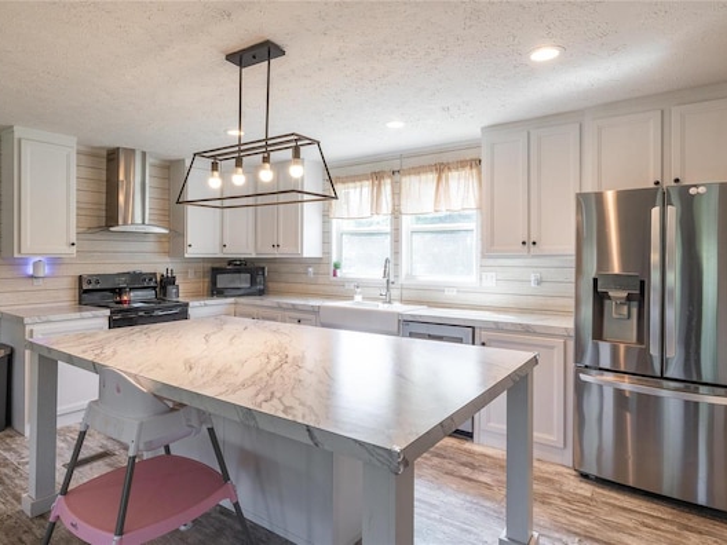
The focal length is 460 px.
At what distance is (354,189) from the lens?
15.2ft

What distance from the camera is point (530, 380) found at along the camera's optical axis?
1994 mm

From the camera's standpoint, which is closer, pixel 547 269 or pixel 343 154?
pixel 547 269

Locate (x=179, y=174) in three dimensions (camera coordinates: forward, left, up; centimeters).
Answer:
(470, 188, 101)

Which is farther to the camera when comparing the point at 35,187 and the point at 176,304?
the point at 176,304

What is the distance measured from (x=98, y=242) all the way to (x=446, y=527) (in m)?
3.85

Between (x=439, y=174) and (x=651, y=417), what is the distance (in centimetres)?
239

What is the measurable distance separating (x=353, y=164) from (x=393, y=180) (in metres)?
0.53

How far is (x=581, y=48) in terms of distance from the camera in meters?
2.22

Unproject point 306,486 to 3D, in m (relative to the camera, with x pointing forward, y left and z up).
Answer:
(2.04, 0.25, -0.95)

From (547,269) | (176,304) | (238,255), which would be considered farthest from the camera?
(238,255)

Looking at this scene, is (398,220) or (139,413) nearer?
(139,413)

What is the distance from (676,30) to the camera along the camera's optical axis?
6.77ft

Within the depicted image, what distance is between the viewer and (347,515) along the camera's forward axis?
6.63 ft

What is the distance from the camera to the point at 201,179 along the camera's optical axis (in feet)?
15.6

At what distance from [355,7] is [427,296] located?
2764 mm

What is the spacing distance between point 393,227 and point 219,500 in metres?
3.09

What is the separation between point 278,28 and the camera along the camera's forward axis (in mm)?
2007

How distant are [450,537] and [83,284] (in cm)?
370

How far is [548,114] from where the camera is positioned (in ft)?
10.6

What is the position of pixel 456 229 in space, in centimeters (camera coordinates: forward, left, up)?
(410, -82, 38)

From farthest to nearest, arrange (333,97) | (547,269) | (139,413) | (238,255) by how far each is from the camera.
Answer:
1. (238,255)
2. (547,269)
3. (333,97)
4. (139,413)

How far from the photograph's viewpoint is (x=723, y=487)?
2397 mm
